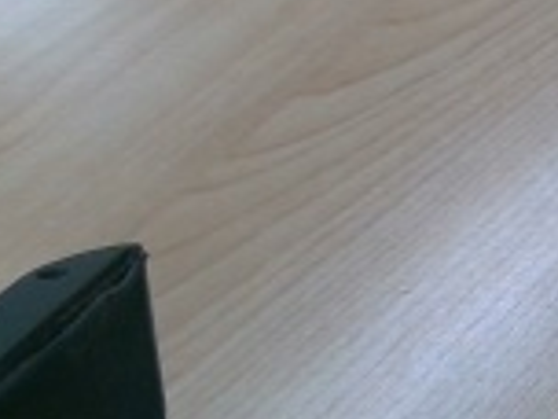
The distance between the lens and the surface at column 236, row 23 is 21 centimeters.
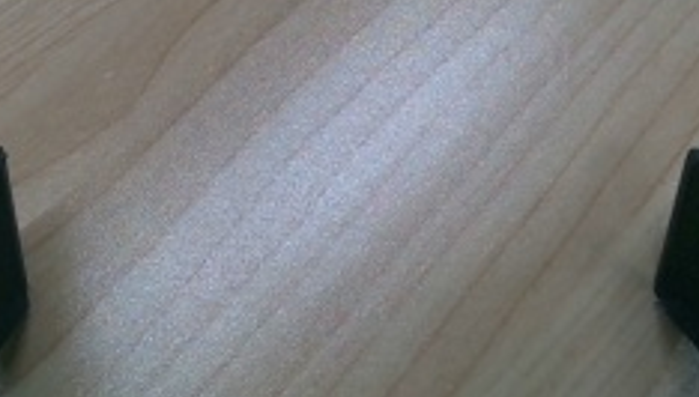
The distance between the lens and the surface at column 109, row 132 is 10 centimeters.
